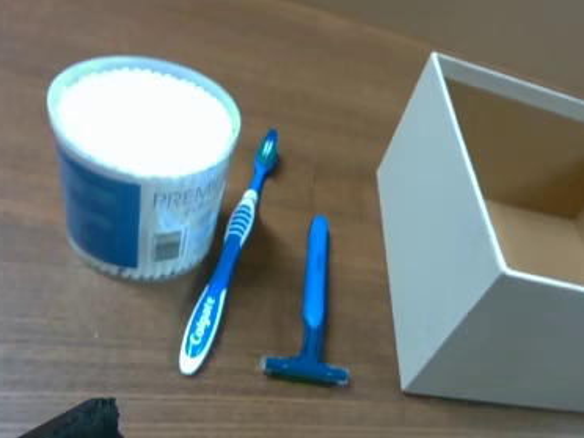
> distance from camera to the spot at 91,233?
24.7 centimetres
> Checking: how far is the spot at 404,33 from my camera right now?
59.6 centimetres
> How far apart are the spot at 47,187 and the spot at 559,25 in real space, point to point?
57.1 centimetres
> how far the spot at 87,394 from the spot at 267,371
7.7 centimetres
